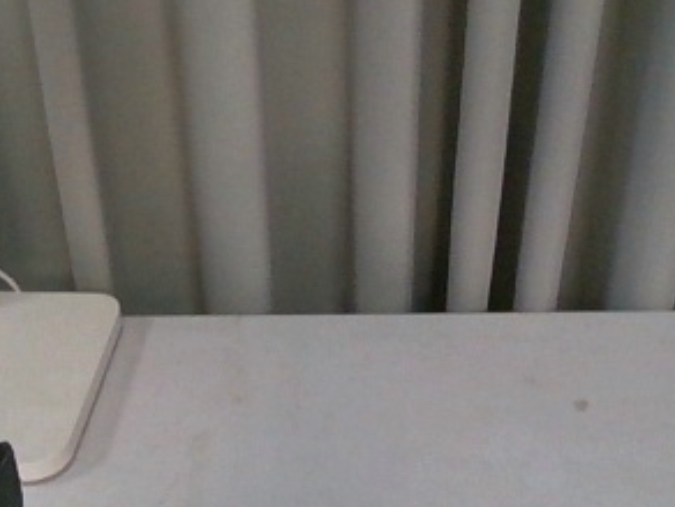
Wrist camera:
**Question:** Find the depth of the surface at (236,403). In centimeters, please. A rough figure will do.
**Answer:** Roughly 52 cm from the viewpoint.

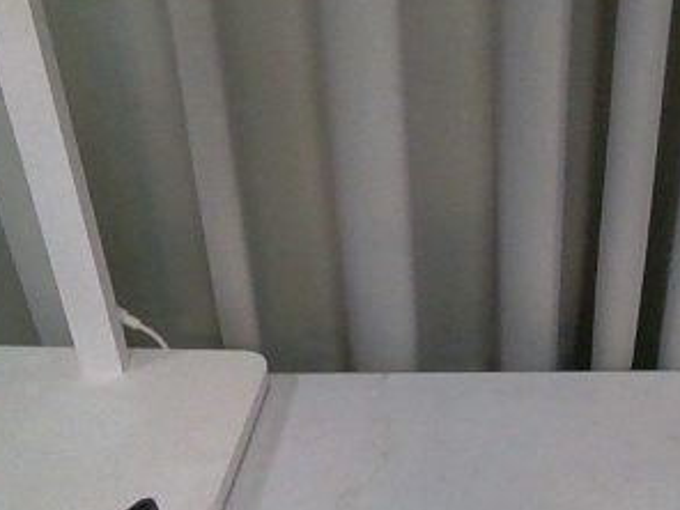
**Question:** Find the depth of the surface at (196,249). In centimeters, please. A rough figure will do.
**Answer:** Roughly 65 cm from the viewpoint.

